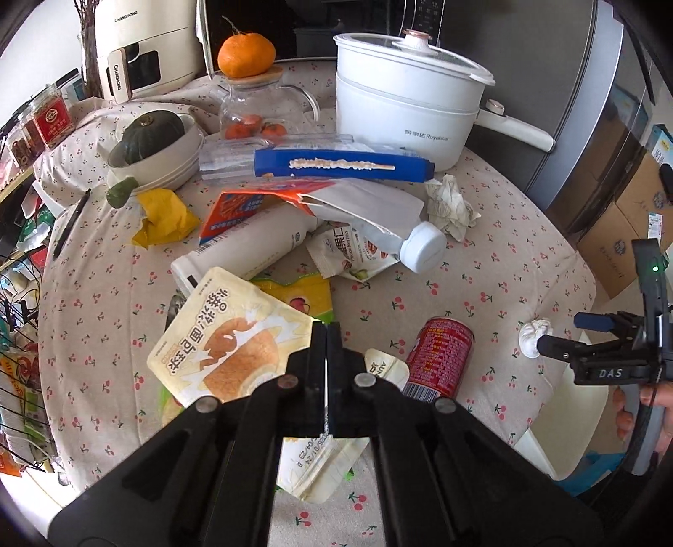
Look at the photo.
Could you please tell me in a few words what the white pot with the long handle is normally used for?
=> Cooking food
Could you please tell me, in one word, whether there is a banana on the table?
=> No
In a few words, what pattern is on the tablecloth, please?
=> Small red cherries
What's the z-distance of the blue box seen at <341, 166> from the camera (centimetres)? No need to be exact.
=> About 22 cm
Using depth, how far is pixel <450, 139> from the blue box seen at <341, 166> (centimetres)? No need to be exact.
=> About 19 cm
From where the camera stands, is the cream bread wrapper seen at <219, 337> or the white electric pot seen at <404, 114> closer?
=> The cream bread wrapper
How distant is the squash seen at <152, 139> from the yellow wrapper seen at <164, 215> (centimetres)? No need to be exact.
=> About 11 cm
